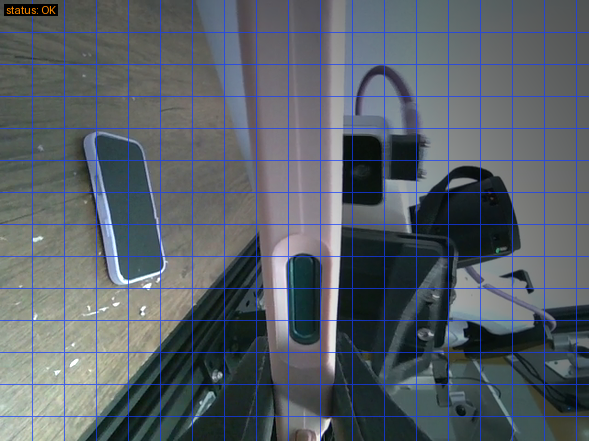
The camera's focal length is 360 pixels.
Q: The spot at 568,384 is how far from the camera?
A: approximately 65 centimeters
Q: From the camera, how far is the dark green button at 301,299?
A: approximately 6 centimeters
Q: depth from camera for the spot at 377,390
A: approximately 6 centimeters
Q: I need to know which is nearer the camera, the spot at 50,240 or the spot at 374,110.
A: the spot at 50,240
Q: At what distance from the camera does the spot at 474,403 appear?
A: approximately 87 centimeters
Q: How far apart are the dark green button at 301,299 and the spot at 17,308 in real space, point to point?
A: approximately 29 centimeters
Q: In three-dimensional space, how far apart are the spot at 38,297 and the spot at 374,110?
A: approximately 61 centimeters
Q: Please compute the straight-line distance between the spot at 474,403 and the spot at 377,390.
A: approximately 99 centimeters
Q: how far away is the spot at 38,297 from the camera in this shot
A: approximately 27 centimeters
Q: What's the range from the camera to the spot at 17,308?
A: approximately 26 centimeters
